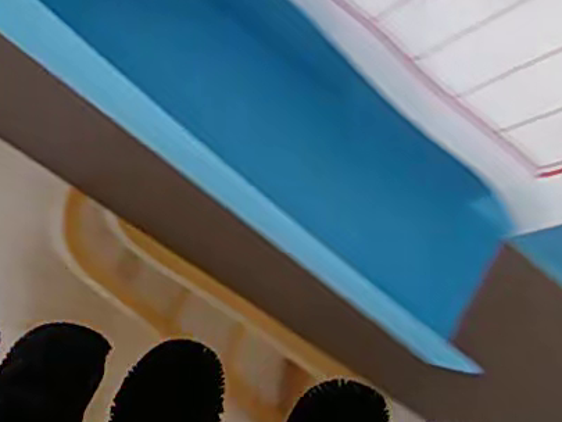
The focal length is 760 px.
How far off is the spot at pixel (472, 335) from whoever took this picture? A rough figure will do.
Roughly 40 centimeters
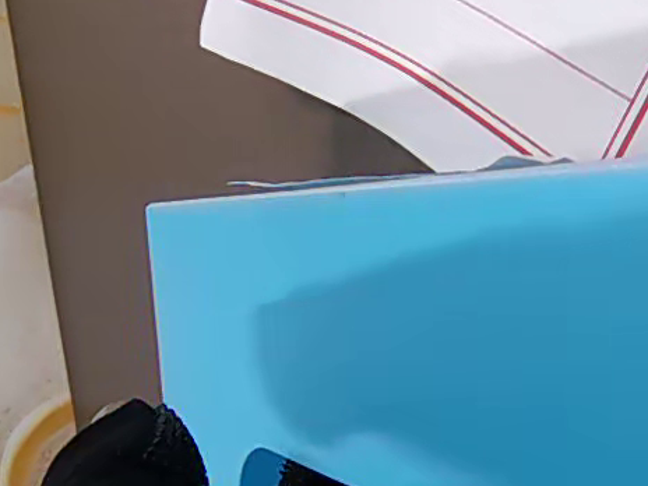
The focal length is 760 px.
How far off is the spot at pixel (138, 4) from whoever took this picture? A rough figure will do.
Roughly 29 centimeters
